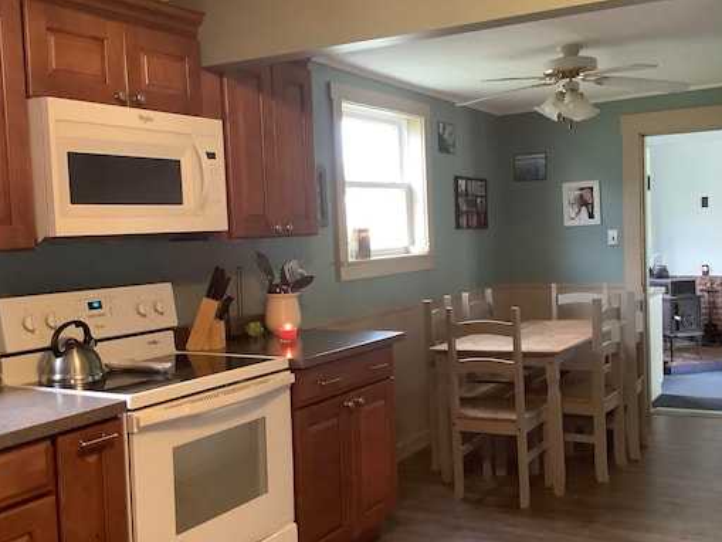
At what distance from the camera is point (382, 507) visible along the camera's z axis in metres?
3.34

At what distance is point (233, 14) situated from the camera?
9.42ft

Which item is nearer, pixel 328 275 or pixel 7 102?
pixel 7 102

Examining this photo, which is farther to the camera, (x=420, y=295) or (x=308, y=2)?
(x=420, y=295)

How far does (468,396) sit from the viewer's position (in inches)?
164

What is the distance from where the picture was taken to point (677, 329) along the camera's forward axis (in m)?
7.98

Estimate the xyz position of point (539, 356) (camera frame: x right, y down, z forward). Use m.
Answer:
(0.88, 0.42, 3.77)

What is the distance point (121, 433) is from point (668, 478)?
2939 millimetres

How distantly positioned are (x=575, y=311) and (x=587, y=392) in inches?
55.5

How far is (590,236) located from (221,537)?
3975 mm

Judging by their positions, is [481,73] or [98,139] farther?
[481,73]

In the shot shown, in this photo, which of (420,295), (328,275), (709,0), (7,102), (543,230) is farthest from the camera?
(543,230)

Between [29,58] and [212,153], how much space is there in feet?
2.42

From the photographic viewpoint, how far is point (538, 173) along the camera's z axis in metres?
5.89

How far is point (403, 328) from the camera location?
465 cm

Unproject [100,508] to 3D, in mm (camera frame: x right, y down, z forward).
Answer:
(-703, 641, 2129)

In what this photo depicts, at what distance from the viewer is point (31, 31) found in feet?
7.80

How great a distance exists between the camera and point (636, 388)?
4.38 metres

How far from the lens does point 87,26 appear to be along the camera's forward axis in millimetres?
2544

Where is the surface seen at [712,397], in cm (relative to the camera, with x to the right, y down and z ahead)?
(268, 97, 580)

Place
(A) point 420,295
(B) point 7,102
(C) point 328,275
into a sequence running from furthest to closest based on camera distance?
(A) point 420,295
(C) point 328,275
(B) point 7,102

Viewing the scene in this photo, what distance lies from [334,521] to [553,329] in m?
2.01

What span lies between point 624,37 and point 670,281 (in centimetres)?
489
